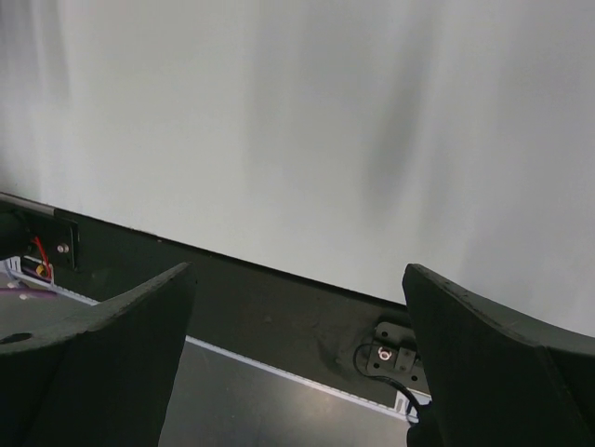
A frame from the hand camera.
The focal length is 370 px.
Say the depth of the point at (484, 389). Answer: 3.3 in.
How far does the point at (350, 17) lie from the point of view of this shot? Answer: 12.7 in.
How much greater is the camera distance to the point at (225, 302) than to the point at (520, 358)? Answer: 14.7 in.
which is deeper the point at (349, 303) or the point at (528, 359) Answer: The point at (349, 303).
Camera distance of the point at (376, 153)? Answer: 13.6 in.
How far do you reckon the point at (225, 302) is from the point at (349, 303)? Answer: 6.0 in.
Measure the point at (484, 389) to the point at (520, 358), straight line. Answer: 0.7 in.
